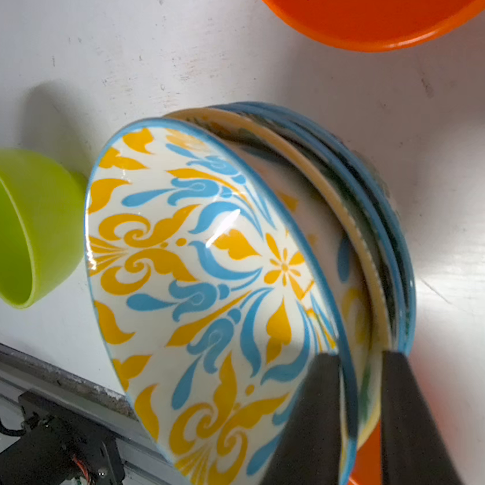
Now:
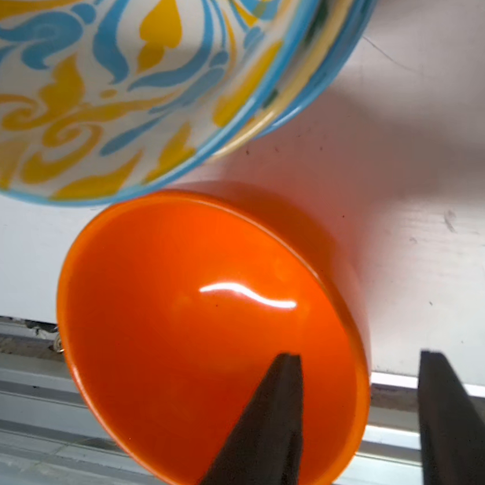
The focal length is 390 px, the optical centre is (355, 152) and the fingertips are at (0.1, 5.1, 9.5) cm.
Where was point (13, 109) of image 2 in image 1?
[201, 416]
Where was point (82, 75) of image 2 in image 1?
[235, 372]
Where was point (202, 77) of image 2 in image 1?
[305, 379]
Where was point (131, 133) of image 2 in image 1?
[265, 450]
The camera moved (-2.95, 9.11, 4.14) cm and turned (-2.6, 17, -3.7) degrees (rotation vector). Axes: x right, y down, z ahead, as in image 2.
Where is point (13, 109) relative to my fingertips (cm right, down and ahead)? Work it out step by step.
In image 1: (201, 416)
Lens distortion: small, but non-square pixels can throw off triangulation
Depth ≈ 8.6 cm
Right of the camera = (x - centre x) · depth / focal length = (13 - 355) · 8.6 / 390 = -7.5 cm
Down from the camera = (y - centre y) · depth / focal length = (109 - 152) · 8.6 / 390 = -0.9 cm
From the fingertips = (right, down, depth) - fingertips = (-7.5, -0.9, 8.6) - (0.1, 5.1, 9.5) = (-7.6, -6.0, -0.9) cm
Between the fingers? no
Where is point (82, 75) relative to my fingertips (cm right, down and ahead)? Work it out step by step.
In image 1: (235, 372)
Lens distortion: small, but non-square pixels can throw off triangulation
Depth ≈ 10.0 cm
Right of the camera ≈ -7.0 cm
Down from the camera ≈ -1.8 cm
From the fingertips = (right, down, depth) - fingertips = (-7.0, -1.8, 10.0) - (0.1, 5.1, 9.5) = (-7.1, -6.9, 0.5) cm
Between the fingers? no
